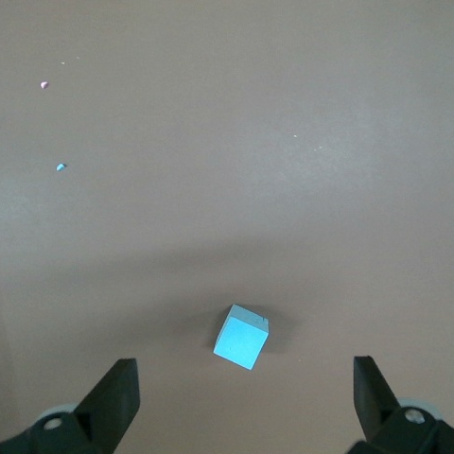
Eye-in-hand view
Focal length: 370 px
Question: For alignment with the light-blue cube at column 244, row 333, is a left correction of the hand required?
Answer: Yes.

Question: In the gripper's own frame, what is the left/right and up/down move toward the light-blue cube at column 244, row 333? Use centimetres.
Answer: Left by 2.2 cm, down by 12.3 cm.

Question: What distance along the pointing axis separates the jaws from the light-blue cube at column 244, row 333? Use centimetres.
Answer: 32.7 cm.

